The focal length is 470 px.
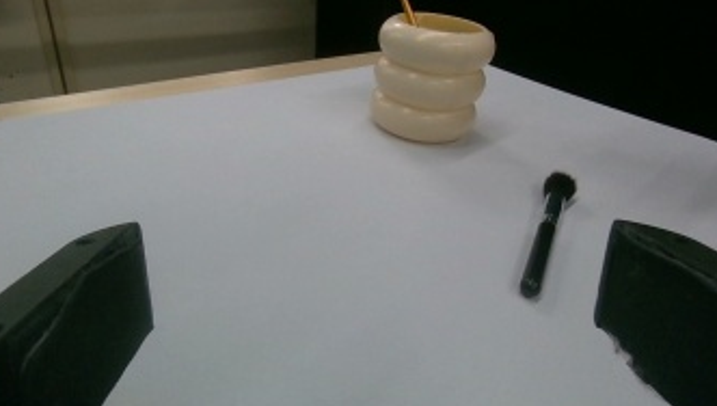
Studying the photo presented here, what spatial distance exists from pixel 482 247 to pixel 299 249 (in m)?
0.121

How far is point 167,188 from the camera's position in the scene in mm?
322

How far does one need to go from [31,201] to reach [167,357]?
165 mm

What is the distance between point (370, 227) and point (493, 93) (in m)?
0.350

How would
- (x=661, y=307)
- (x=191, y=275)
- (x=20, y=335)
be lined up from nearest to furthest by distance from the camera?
(x=20, y=335) < (x=661, y=307) < (x=191, y=275)

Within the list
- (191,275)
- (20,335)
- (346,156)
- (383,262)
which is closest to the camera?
(20,335)

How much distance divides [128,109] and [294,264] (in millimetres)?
265

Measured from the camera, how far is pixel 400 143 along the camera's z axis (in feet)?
1.428

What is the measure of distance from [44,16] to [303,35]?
91.4 centimetres

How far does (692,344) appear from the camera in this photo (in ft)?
0.253

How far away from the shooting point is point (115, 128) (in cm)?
38.8

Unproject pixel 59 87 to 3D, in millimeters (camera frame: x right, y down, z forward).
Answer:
(-914, -354, 1366)

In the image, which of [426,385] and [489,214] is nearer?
[426,385]

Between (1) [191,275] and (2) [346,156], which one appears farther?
(2) [346,156]

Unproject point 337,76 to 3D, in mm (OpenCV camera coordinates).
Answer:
(-26, -154, 574)

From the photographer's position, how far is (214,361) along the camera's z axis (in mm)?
210

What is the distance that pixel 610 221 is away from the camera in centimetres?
36.2

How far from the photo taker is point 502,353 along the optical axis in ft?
0.784

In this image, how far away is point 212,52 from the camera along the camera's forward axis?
1.633 meters

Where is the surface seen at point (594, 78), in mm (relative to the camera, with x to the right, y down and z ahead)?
(484, -255, 996)

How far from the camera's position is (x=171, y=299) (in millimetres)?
237

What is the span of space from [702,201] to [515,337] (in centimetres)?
27.0

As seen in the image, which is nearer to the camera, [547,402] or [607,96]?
[547,402]
